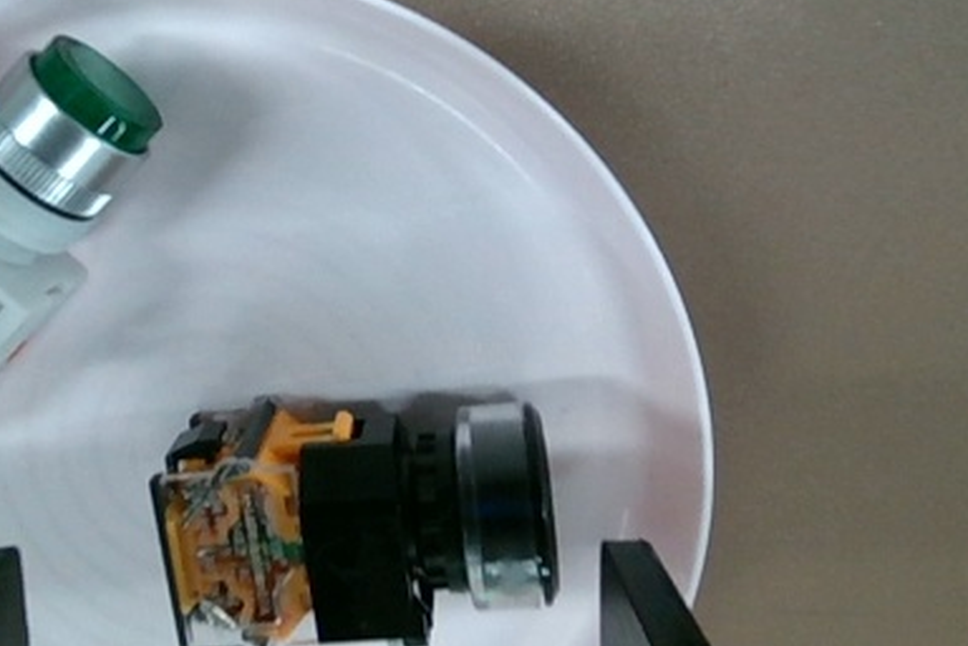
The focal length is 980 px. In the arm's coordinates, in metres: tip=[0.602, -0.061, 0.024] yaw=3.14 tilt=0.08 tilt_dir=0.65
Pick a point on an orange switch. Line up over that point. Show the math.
Orange switch: at (349, 521)
Going straight down, the gripper lands at: (312, 560)
Gap right in the picture ≈ 0.007 m
Gap up in the picture ≈ 0.007 m
Picture right, in the arm's axes = (cos(yaw), sin(yaw)) = (cos(3.14), sin(3.14)) = (-1.000, 0.002)
Picture up, in the arm's axes = (-sin(yaw), cos(yaw)) = (-0.002, -1.000)
Move = gap right × picture right + gap up × picture up = 0.007 × (-1.000, 0.002) + 0.007 × (-0.002, -1.000) = (-0.007, -0.007) m
New position = tip + move = (0.602, -0.061) + (-0.007, -0.007) = (0.595, -0.068) m
Distance to move = √((-0.007)² + (-0.007)²) = 0.010 m
Already lined up (within 0.02 m)? 0.010 < 0.02, so yes
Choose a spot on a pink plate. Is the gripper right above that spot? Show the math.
Pink plate: at (623, 251)
Going straight down, the gripper lands at: (312, 560)
Gap right in the picture ≈ 0.055 m
Gap up in the picture ≈ 0.049 m
Picture right, in the arm's axes = (cos(yaw), sin(yaw)) = (cos(3.14), sin(3.14)) = (-1.000, 0.002)
Picture up, in the arm's axes = (-sin(yaw), cos(yaw)) = (-0.002, -1.000)
Move = gap right × picture right + gap up × picture up = 0.055 × (-1.000, 0.002) + 0.049 × (-0.002, -1.000) = (-0.055, -0.049) m
New position = tip + move = (0.602, -0.061) + (-0.055, -0.049) = (0.547, -0.110) m
Distance to move = √((-0.055)² + (-0.049)²) = 0.074 m
Lined up (within 0.02 m)? 0.074 ≥ 0.02, so no
